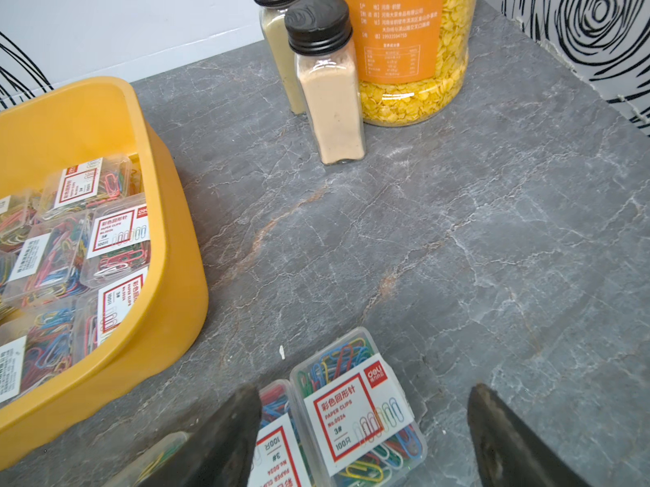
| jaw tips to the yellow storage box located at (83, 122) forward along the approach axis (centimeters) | 20 |
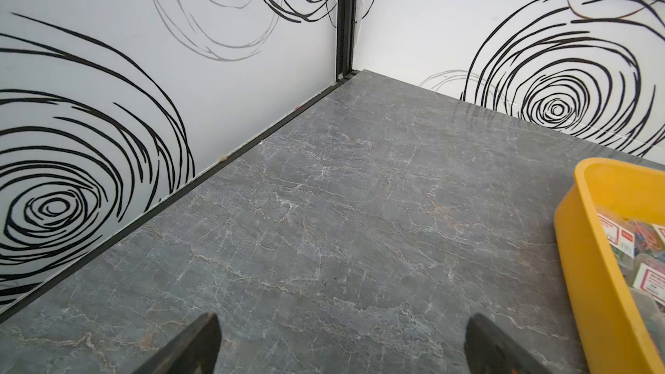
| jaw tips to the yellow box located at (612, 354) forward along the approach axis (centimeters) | 4 |
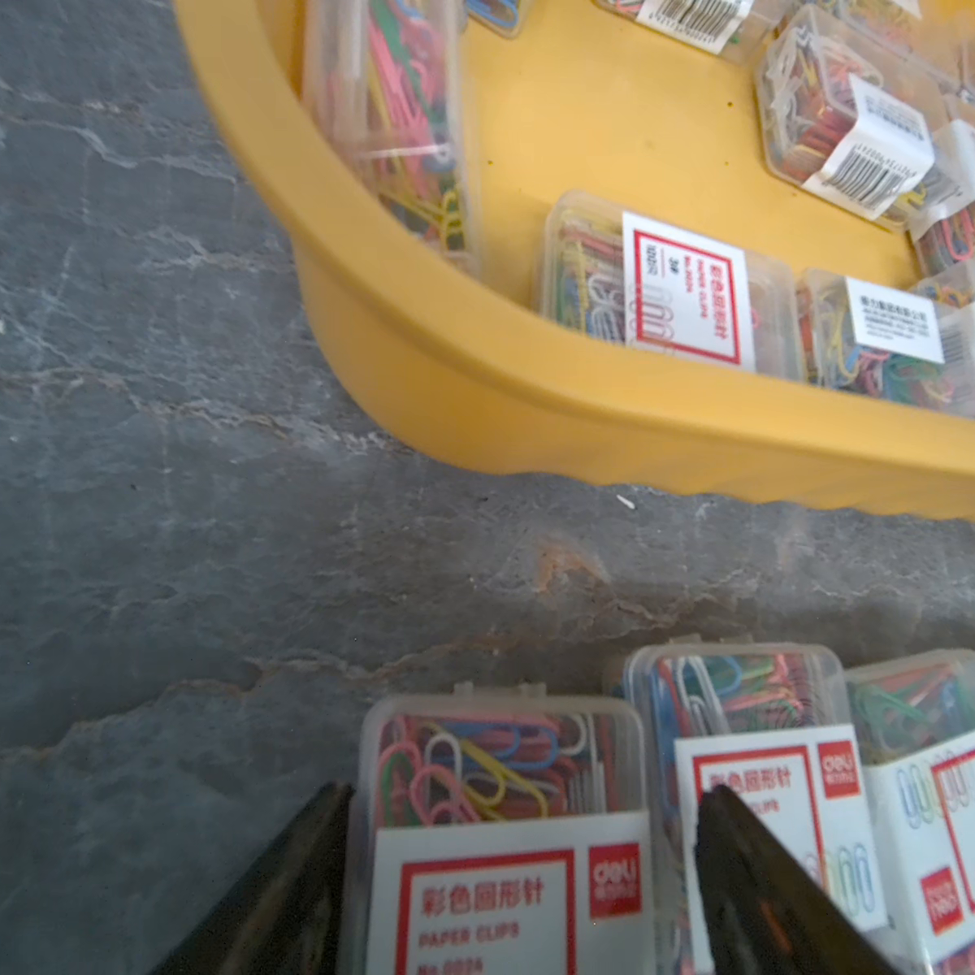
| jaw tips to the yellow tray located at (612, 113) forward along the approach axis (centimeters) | 14 |
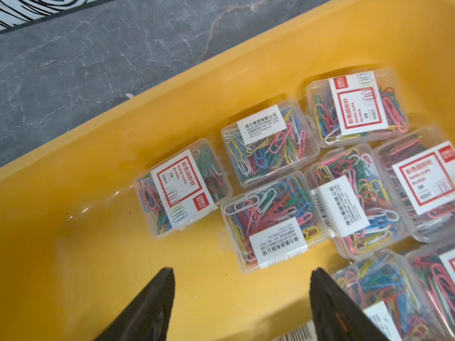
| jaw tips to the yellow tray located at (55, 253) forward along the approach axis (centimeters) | 5 |
